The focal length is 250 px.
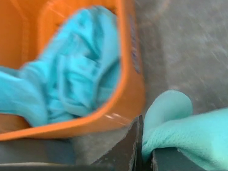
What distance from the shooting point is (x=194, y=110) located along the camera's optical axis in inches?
17.54

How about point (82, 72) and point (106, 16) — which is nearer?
point (82, 72)

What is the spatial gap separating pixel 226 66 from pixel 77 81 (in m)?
0.285

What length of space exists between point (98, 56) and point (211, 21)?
243mm

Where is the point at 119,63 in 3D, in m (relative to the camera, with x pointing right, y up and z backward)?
(0.011, 0.041, -0.473)

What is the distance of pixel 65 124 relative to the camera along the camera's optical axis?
345mm

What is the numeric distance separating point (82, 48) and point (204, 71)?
0.783 ft

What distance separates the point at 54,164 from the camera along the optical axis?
0.430 m

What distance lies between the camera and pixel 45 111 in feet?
1.552

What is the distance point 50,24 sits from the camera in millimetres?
624

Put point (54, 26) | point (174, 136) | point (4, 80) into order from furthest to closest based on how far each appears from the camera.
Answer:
1. point (54, 26)
2. point (4, 80)
3. point (174, 136)

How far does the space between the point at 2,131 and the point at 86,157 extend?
160 millimetres

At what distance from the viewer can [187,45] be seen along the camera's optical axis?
0.490m

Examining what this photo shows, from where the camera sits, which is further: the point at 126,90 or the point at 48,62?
the point at 48,62

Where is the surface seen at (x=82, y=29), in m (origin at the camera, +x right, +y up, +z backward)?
(-0.063, 0.112, -0.515)

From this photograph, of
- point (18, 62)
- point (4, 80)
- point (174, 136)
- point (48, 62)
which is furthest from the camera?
point (18, 62)

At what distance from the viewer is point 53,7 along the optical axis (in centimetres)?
63.3

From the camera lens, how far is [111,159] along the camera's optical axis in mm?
83

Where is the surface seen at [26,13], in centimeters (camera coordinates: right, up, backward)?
(-20.0, 16.6, -60.2)

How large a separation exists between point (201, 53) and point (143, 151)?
16.69 inches

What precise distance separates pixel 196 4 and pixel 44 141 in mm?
406

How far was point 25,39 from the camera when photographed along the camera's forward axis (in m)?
0.582

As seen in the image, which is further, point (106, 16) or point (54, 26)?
point (54, 26)
